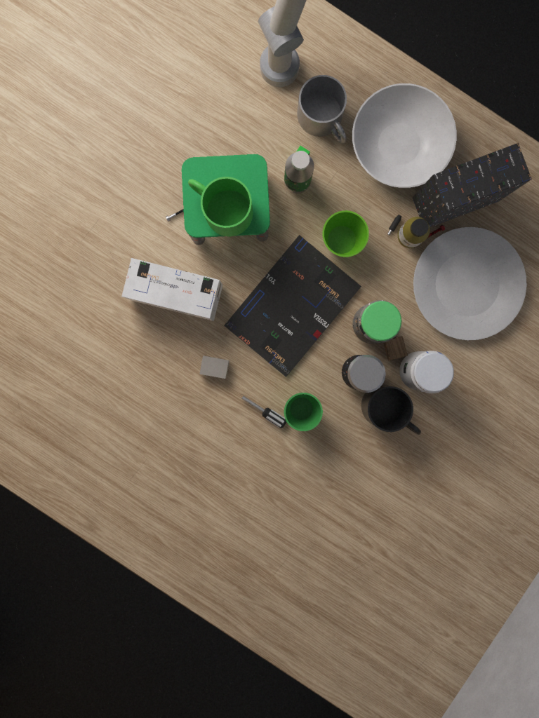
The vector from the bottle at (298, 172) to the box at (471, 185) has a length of 0.29 m.
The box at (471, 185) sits 1.29 m from the camera.
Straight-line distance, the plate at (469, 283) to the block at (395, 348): 0.19 m.
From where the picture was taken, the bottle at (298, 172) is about 1.35 m away.
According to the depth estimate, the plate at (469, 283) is 1.47 m from the camera.
